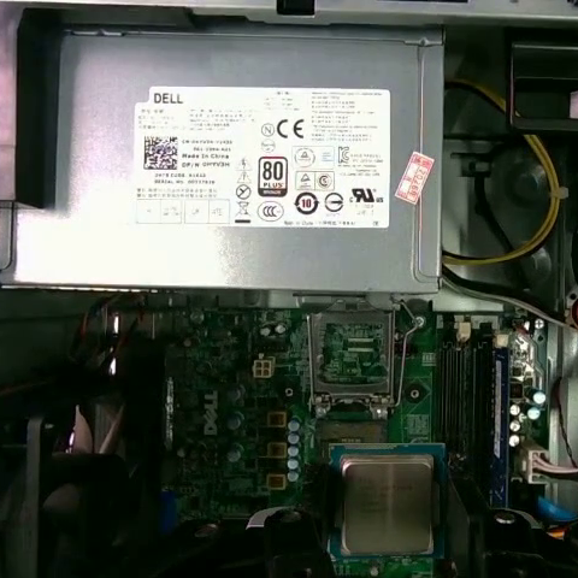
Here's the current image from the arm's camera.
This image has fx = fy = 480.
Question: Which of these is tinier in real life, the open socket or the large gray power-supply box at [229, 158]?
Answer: The open socket

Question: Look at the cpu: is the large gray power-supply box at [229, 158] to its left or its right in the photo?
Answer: Left

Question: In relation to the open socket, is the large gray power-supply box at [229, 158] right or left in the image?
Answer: Left

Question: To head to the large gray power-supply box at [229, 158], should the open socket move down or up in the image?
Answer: Up

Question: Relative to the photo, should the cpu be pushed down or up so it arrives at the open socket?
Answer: Up

